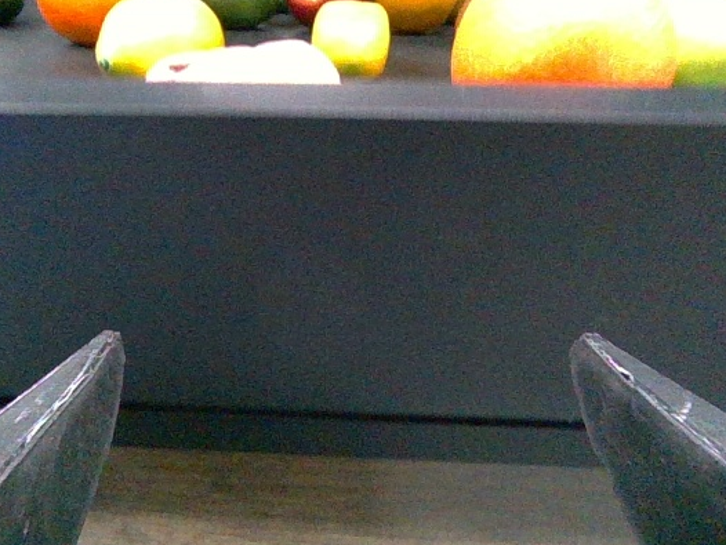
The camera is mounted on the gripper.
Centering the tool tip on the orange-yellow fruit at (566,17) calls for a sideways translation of 9.5cm right.
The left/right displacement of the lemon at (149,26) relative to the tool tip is 10.5cm left.
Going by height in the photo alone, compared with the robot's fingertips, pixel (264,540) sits lower.
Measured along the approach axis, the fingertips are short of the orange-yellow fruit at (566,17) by 14.8cm.
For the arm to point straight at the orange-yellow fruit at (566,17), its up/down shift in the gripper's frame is 3.6cm up.
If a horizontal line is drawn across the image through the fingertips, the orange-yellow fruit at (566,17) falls above it.
